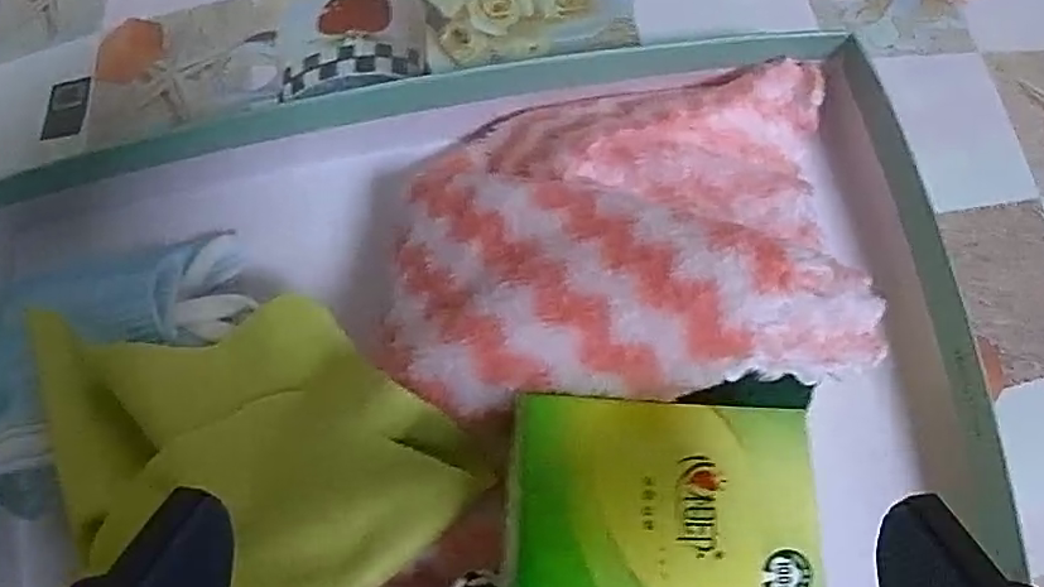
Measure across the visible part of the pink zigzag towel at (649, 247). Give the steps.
True span: about 11.3 cm
Opposite edges: (393, 297), (815, 216)
Apparent span = sqrt((815 - 393)^2 + (297 - 216)^2) = 430 px
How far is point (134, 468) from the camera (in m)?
0.15
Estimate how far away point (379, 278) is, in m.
0.22
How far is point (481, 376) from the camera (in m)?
0.15
